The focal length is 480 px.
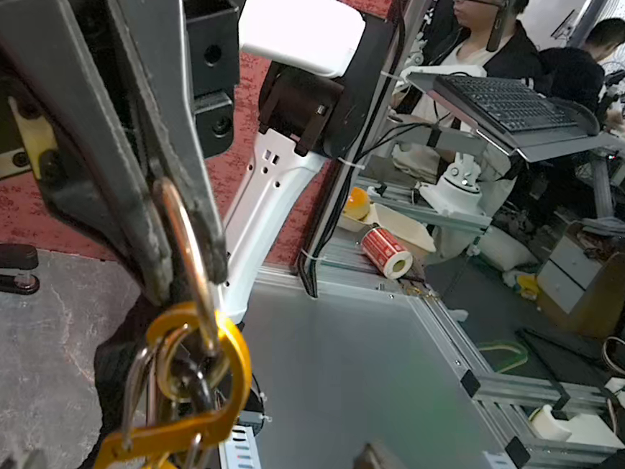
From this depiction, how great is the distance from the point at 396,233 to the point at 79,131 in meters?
1.080

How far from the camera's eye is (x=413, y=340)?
0.914 m

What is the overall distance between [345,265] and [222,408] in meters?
0.930

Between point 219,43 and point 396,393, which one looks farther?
point 396,393

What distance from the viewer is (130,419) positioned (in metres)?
0.099

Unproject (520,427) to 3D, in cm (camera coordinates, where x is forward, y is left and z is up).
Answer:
(82.5, -28.6, -25.9)

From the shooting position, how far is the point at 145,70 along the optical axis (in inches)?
4.27

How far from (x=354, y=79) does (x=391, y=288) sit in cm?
63.2

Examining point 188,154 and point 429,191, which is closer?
point 188,154

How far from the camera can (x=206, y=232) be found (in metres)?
0.098

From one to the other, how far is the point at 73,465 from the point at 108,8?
499 mm

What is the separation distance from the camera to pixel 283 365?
73.0 centimetres

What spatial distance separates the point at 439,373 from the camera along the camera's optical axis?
868 mm

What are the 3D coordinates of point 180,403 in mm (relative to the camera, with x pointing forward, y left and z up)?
(102, 29, -34)

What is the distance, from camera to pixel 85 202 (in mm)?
132

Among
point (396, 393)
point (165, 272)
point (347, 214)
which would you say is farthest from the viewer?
point (347, 214)

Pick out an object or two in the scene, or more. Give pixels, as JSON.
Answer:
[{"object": "orange S-shaped clip", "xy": [168, 439]}]

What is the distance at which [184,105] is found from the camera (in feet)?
0.351
